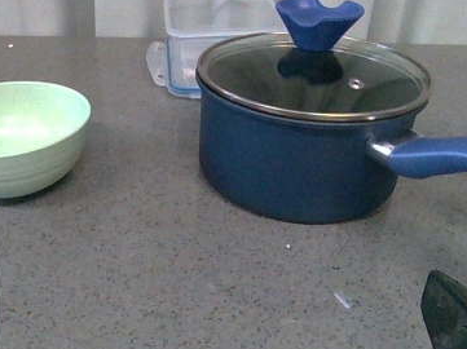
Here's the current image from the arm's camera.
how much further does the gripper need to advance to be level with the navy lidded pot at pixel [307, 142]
approx. 8.4 inches
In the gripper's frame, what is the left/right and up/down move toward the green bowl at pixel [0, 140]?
left 5.7 inches and down 5.2 inches
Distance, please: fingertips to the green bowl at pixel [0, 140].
approx. 14.9 inches
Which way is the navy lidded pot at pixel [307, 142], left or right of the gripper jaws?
right
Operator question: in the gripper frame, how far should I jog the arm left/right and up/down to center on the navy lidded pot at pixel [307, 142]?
right 3.4 inches and down 3.1 inches
